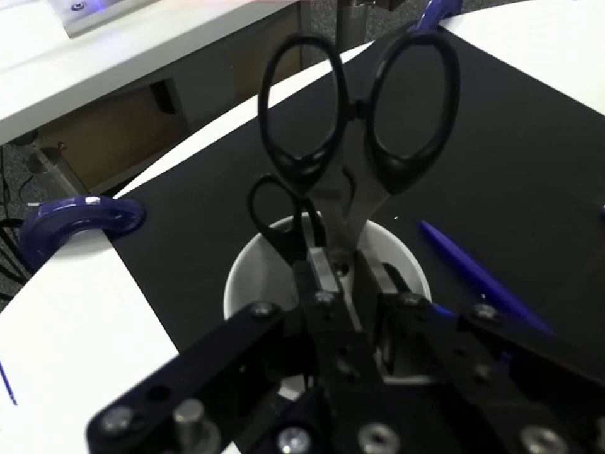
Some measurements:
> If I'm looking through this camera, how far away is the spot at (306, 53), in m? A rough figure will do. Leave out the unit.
0.80
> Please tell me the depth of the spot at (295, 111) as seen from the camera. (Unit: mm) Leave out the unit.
391
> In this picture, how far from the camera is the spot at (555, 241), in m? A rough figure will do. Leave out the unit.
0.31
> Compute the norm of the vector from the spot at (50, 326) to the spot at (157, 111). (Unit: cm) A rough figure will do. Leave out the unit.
48
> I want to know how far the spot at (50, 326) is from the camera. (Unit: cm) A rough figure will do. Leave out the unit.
29
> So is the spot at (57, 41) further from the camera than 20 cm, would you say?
yes
